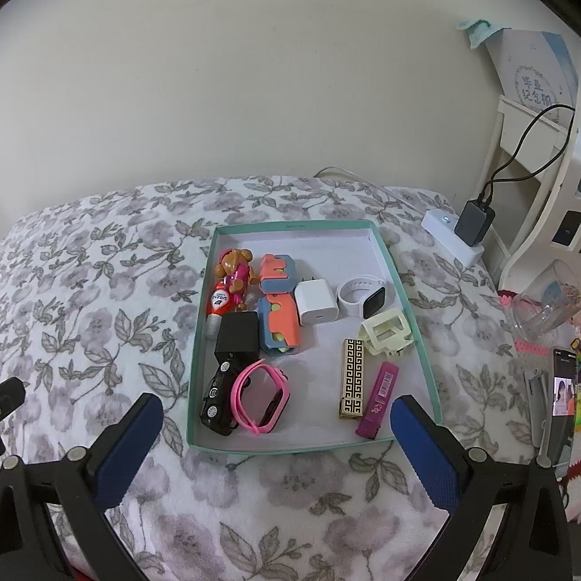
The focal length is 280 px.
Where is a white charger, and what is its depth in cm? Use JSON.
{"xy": [315, 303], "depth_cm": 28.8}
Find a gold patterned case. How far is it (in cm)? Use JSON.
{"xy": [352, 378], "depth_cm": 24.9}
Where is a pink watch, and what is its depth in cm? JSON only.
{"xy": [263, 398], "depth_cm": 25.9}
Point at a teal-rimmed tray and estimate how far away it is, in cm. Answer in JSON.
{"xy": [428, 380], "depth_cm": 23.4}
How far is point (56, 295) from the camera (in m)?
0.362
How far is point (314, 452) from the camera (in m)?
0.227
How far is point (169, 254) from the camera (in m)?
0.390
